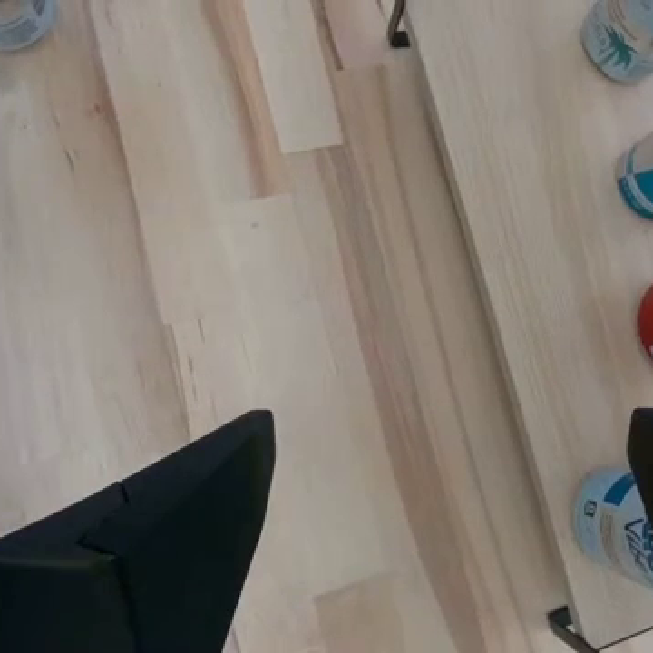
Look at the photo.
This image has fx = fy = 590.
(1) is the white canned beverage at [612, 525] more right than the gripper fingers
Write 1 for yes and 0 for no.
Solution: 1
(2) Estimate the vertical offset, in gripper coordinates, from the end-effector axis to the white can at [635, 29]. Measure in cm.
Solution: For the arm to point straight at the white can at [635, 29], its up/down shift in the gripper's own frame is 9.9 centimetres up.
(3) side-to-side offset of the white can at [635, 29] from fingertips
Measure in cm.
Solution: For the white can at [635, 29]: 12.3 centimetres to the right.
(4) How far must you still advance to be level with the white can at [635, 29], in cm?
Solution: 27.8 centimetres in the pointing direction.
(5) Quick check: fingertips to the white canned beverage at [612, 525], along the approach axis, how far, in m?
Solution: Around 0.144 metres to go.
